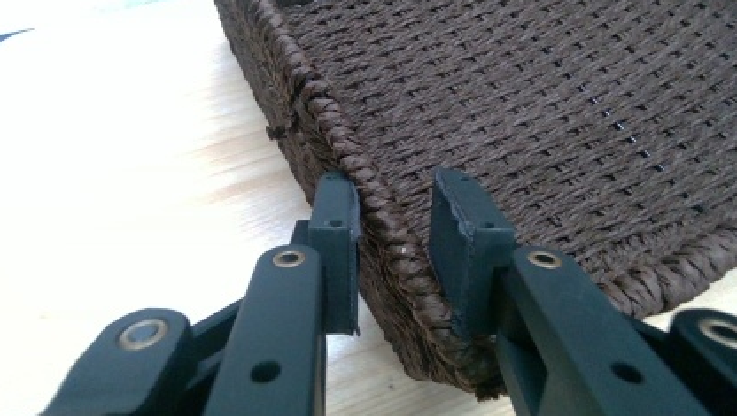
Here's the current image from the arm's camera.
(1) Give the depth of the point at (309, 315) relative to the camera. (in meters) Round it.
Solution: 0.06 meters
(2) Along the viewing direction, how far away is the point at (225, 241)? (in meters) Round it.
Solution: 0.21 meters
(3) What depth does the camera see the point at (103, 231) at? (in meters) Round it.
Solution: 0.21 meters
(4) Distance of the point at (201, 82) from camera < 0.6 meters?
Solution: yes
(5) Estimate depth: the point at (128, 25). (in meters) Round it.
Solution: 0.27 meters
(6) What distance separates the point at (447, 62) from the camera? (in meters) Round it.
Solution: 0.24 meters
